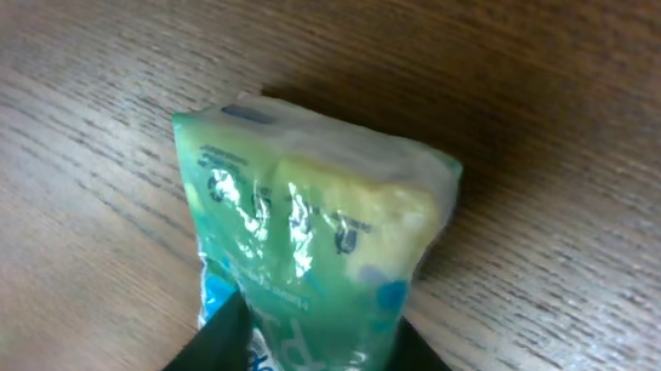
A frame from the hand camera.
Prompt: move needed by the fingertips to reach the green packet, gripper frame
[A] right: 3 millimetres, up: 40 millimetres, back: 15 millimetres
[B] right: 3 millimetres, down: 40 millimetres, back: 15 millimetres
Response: A

